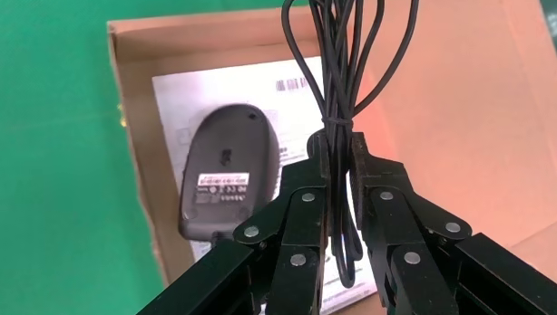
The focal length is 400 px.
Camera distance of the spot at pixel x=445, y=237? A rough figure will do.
10 centimeters

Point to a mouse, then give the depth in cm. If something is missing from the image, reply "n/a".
x=227, y=170, 27 centimeters

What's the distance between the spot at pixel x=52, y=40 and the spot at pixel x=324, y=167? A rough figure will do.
24 centimeters

